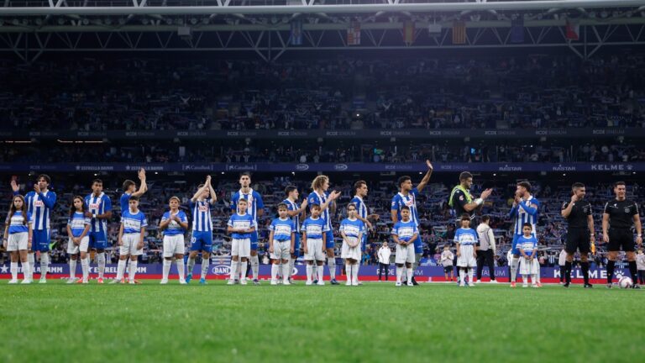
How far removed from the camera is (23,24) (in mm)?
41219

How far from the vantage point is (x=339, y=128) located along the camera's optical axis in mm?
48062

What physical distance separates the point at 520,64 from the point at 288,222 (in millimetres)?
38785

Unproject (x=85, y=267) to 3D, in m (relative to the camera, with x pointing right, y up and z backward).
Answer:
(-6.11, -2.22, -18.72)

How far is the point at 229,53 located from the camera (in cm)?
5316

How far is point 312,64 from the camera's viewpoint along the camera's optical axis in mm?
53656

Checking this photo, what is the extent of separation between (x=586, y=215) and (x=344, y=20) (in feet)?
93.0

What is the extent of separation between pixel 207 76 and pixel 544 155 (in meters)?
24.4

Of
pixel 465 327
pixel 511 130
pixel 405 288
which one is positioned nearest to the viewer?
pixel 465 327

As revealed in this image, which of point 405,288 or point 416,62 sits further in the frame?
point 416,62

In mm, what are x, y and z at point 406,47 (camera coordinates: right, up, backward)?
(5641, 8953, -48562)

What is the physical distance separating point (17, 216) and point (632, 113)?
41366 millimetres

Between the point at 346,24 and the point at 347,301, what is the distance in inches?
1378

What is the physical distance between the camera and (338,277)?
3359cm

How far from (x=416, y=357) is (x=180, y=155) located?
153 ft

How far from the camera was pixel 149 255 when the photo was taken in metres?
38.8

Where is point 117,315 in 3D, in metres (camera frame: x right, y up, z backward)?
(-2.32, -1.52, -8.23)

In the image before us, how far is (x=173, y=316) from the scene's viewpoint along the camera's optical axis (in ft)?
26.3

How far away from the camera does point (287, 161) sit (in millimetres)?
48625

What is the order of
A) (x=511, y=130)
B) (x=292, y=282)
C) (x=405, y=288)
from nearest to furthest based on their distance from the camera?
(x=405, y=288), (x=292, y=282), (x=511, y=130)

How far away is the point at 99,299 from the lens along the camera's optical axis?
1103 centimetres

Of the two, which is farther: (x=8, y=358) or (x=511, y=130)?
(x=511, y=130)

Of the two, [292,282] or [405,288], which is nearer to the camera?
[405,288]
